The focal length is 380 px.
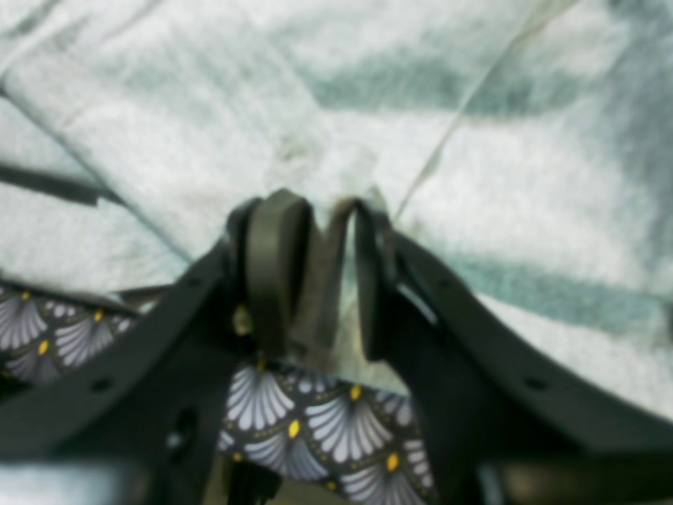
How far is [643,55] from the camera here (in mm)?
102

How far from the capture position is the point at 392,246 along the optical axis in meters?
0.09

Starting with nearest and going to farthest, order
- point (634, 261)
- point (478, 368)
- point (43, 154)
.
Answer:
point (478, 368), point (634, 261), point (43, 154)

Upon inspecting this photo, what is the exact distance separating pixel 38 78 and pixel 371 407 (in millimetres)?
174

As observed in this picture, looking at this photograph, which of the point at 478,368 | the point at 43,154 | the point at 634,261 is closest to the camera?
the point at 478,368

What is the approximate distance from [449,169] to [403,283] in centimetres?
5.5

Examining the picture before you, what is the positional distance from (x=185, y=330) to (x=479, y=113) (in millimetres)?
106

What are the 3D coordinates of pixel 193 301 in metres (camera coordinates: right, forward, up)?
(-0.029, 0.076, -0.010)

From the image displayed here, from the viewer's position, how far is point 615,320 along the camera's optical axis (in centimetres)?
12.2

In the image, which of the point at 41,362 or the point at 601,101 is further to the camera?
the point at 41,362

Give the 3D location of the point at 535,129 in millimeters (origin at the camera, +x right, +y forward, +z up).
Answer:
(59, 117, 37)

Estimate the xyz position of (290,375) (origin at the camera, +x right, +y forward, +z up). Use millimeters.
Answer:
(-18, 146, -47)

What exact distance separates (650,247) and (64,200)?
0.20 metres

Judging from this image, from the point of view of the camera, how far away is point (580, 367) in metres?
0.13

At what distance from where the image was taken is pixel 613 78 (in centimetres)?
10.7

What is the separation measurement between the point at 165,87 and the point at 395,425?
146mm

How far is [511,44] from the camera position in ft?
0.36

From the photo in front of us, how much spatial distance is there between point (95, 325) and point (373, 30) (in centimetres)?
15.3

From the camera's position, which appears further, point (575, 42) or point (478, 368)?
point (575, 42)

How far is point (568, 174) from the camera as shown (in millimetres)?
114

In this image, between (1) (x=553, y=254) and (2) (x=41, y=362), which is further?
(2) (x=41, y=362)

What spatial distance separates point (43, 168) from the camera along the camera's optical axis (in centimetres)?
15.0

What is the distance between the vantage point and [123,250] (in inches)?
5.80
